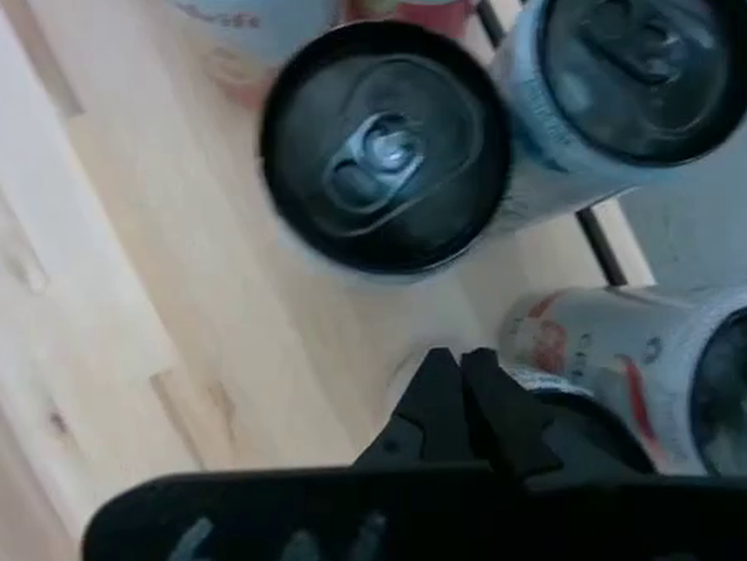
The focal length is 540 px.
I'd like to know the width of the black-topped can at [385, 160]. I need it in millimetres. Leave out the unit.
52
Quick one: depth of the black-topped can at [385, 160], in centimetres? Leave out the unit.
11.2
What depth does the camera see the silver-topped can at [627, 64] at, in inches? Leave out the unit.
4.7
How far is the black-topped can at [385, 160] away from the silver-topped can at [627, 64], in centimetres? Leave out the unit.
5.9
